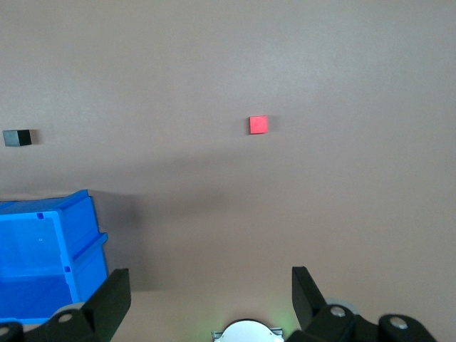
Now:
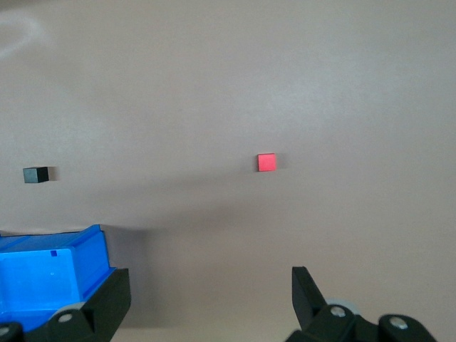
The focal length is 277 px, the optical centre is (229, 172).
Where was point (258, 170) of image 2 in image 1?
[249, 133]
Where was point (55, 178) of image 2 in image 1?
[38, 141]
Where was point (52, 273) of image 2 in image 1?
[40, 239]
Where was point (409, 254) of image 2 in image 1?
[395, 217]
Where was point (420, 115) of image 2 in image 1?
[415, 77]
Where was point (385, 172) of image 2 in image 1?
[376, 135]
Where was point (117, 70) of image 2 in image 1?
[100, 25]
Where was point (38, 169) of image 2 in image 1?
[19, 132]
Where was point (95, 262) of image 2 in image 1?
[83, 226]
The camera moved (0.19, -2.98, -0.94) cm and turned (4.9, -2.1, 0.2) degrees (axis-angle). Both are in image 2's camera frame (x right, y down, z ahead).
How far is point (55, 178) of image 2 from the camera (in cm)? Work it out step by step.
In image 1: (38, 141)
Lens distortion: small
Without the rotation = (38, 141) rotated by (-4.9, 2.1, -0.2) degrees = (54, 166)
Disparity in y = 166 - 178 = -12 px
Pixels from centre = 166 - 172 = -6 px
Depth = (focal length * move down - pixels from centre * move ahead) / disparity = (277 * (-2.98) - (-6) * (-0.94)) / (-12) = (-825.46 - 5.64) / (-12) = -831.1 / (-12) = 69.3 cm
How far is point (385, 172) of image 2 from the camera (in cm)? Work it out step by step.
In image 1: (376, 135)
Lens distortion: small
Without the rotation = (376, 135) rotated by (-4.9, 2.1, -0.2) degrees = (388, 158)
Disparity in y = 158 - 172 = -14 px
Pixels from centre = 158 - 172 = -14 px
Depth = (focal length * move down - pixels from centre * move ahead) / disparity = (277 * (-2.98) - (-14) * (-0.94)) / (-14) = (-825.46 - 13.16) / (-14) = -838.62 / (-14) = 59.9 cm
